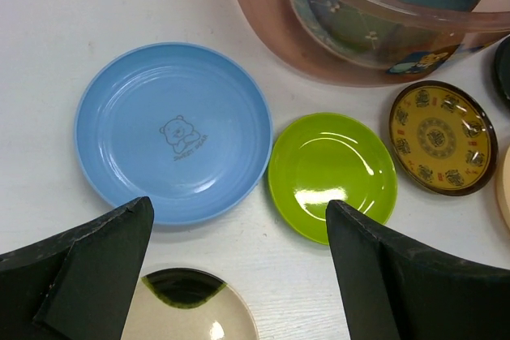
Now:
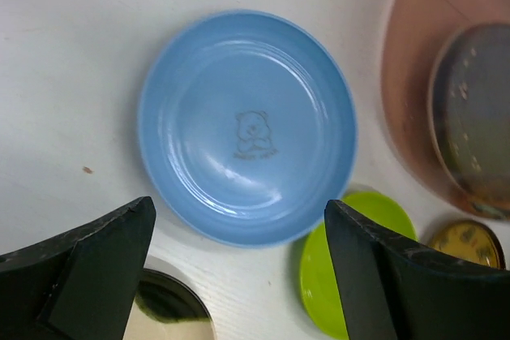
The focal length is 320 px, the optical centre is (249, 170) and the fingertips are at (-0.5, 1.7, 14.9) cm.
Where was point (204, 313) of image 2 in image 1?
[219, 282]
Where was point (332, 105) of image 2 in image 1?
[228, 78]
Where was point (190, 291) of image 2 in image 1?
[201, 272]
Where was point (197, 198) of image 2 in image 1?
[164, 203]
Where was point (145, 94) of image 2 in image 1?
[79, 152]
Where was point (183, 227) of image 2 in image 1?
[170, 230]
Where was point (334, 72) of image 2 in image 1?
[214, 56]
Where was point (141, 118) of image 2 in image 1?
[86, 170]
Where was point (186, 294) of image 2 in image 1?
[200, 276]
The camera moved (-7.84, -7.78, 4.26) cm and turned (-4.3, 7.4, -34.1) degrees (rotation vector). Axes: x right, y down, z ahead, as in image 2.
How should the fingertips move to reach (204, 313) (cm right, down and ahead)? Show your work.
Same point in image 1: (219, 282)
Lens distortion: small
With the camera's turn undone = (219, 282) rotated by (4.3, -7.4, 34.1) degrees = (128, 212)
Disparity in y = 212 − 313 = -101 px
Pixels from centre = 212 − 170 = 42 px
Depth = (focal length × move down − pixels from centre × move ahead) / disparity = (320 × (-7.78) − 42 × 4.26) / (-101) = (-2489.6 − 178.92) / (-101) = -2668.52 / (-101) = 26.4 cm
Right of the camera = (x − centre x) × depth / focal length = (204 − 249) × 26.4 / 320 = -3.7 cm
Down from the camera = (y − centre y) × depth / focal length = (313 − 170) × 26.4 / 320 = 11.8 cm
Offset = (right, down, depth) − fingertips = (-3.7, 11.8, 26.4) − (-0.5, 1.7, 14.9) = (-3.2, 10.1, 11.5) cm
Would the fingertips close on that exact spot? no
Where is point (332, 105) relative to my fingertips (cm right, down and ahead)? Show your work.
Same point in image 1: (228, 78)
Lens distortion: small
With the camera's turn undone = (228, 78) rotated by (4.3, -7.4, 34.1) degrees = (252, 44)
Disparity in x = 252 − 332 = -80 px
Pixels from centre = 252 − 249 = 3 px
Depth = (focal length × move right − pixels from centre × move ahead) / disparity = (320 × (-7.84) − 3 × 4.26) / (-80) = (-2508.8 − 12.78) / (-80) = -2521.58 / (-80) = 31.5 cm
Right of the camera = (x − centre x) × depth / focal length = (332 − 249) × 31.5 / 320 = 8.2 cm
Down from the camera = (y − centre y) × depth / focal length = (105 − 170) × 31.5 / 320 = -6.4 cm
Offset = (right, down, depth) − fingertips = (8.2, -6.4, 31.5) − (-0.5, 1.7, 14.9) = (8.7, -8.1, 16.6) cm
Would the fingertips close on that exact spot? no
